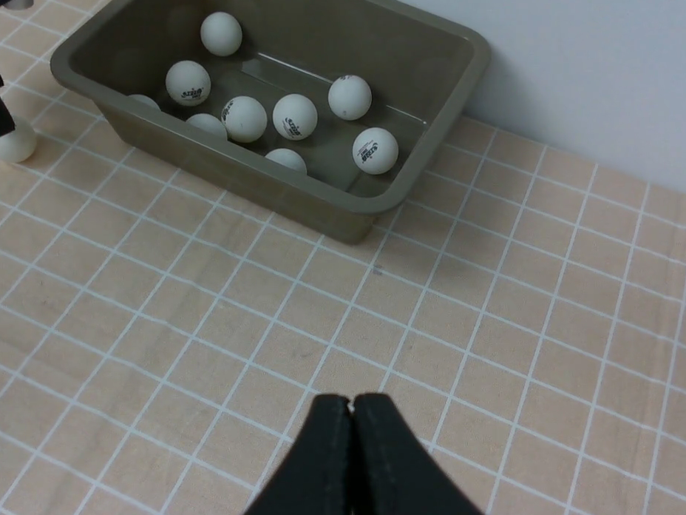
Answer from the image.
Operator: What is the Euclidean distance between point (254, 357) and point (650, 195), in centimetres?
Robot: 38.1 centimetres
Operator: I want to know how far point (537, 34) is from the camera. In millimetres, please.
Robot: It's roughly 562 millimetres from the lens.
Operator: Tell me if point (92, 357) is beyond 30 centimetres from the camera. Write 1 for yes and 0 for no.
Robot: 1
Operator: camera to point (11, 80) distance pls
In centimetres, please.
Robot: Looks like 63.4 centimetres.
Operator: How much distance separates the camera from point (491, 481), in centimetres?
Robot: 45.3 centimetres.
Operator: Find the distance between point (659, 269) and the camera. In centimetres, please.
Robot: Its depth is about 56.2 centimetres.
